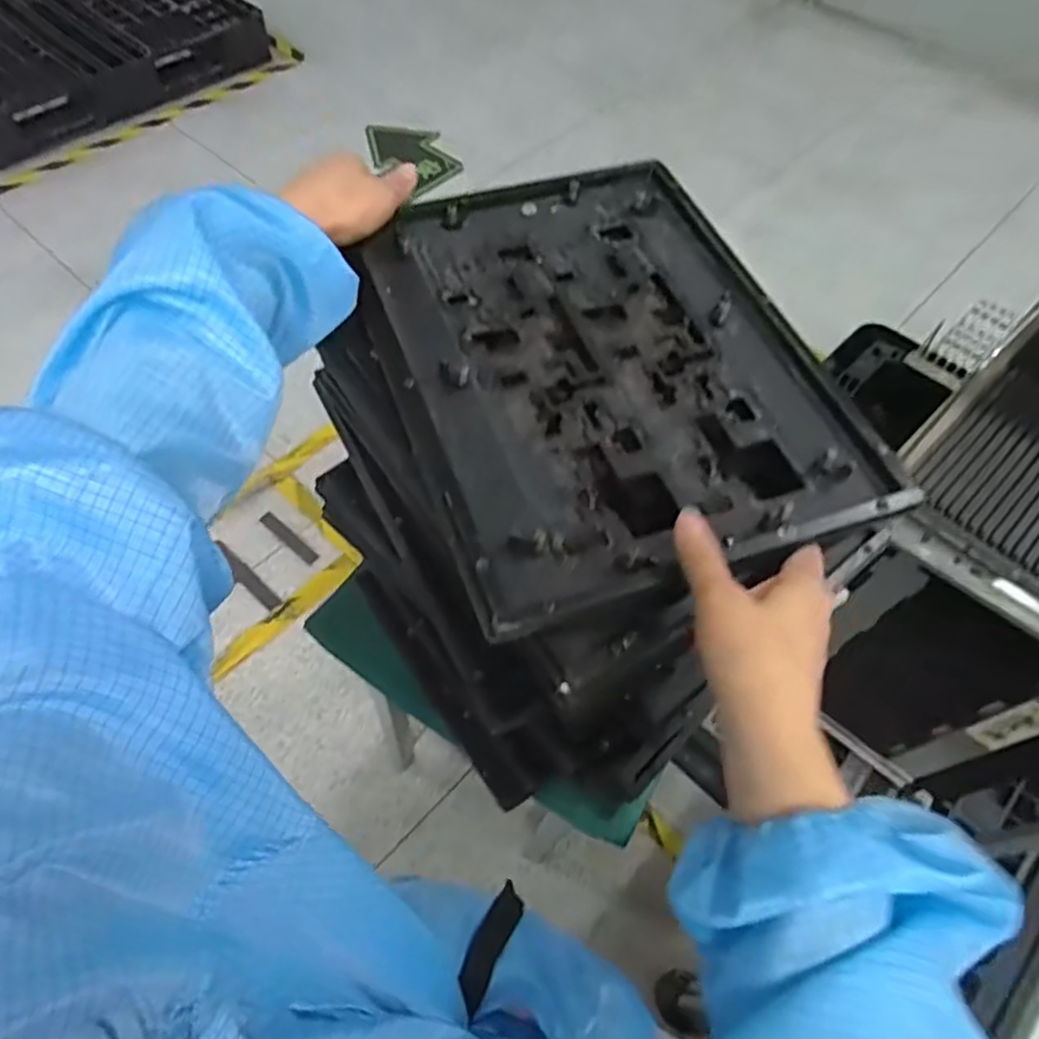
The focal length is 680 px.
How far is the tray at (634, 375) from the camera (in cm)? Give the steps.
Edges: (505, 187), (664, 589)
Physical span ≈ 29.2 cm
Span in pixels = √((664 - 505)² + (589 - 187)²) = 432 px
Depth = focal length · physical span / span in pixels = 680 · 29.2 / 432 = 46.0 cm
